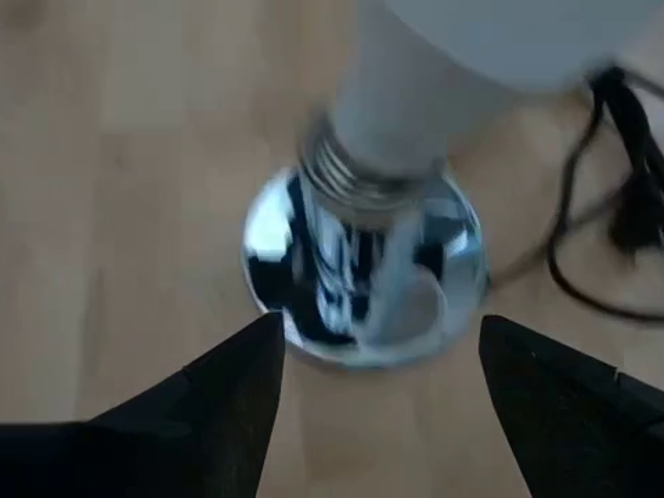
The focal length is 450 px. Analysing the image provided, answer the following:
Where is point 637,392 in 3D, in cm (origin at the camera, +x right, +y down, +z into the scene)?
(4.5, 2.1, 6.6)

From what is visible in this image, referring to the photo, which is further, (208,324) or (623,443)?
(208,324)

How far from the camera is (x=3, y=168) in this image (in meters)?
0.228

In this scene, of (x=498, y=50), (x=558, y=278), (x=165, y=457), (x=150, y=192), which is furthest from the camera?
(x=150, y=192)

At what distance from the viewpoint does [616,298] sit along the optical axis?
0.193 meters

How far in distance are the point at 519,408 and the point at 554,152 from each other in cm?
18.0

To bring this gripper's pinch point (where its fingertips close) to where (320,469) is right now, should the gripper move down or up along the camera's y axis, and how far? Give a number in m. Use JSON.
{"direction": "down", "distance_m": 0.062}

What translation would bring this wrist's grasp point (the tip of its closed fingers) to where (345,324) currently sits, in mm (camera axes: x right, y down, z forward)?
(-7, 11, 72)

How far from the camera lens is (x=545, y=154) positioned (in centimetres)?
22.8

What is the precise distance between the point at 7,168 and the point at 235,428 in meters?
0.226

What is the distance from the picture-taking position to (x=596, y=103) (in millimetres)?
239

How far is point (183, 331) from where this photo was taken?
0.190m

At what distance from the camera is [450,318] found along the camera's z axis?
0.616 feet

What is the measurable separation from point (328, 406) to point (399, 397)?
0.028 m

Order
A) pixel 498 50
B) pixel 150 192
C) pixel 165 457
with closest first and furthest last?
pixel 165 457 → pixel 498 50 → pixel 150 192

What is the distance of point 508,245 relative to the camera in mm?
205

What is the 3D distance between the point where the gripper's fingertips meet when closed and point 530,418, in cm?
3.8

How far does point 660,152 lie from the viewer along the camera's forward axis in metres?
0.223

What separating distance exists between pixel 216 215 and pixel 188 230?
1.5 centimetres

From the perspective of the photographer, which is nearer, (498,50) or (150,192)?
(498,50)

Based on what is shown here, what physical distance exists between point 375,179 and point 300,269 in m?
0.070

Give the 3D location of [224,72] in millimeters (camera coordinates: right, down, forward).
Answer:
(-61, -100, 256)

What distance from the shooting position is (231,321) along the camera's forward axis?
191 millimetres

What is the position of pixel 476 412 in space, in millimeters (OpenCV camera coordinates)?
(56, 64, 174)

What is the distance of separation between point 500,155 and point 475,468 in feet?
0.482

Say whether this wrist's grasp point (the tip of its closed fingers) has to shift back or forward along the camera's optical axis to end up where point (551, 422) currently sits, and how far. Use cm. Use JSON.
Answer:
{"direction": "back", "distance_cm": 3.3}

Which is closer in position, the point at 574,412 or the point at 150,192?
the point at 574,412
